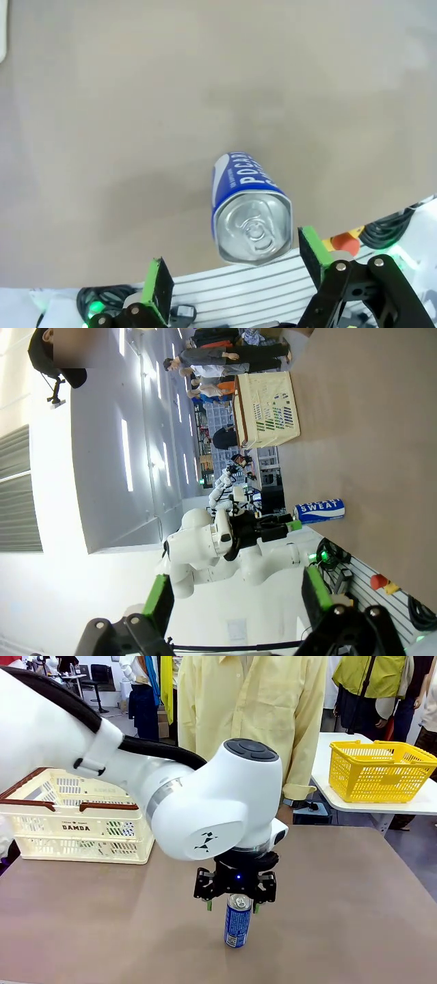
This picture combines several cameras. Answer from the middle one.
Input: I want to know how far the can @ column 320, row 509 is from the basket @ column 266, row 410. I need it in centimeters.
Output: 42.2 centimetres
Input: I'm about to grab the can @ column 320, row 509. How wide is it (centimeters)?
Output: 5.0 centimetres
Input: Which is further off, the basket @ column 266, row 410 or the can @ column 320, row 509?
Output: the basket
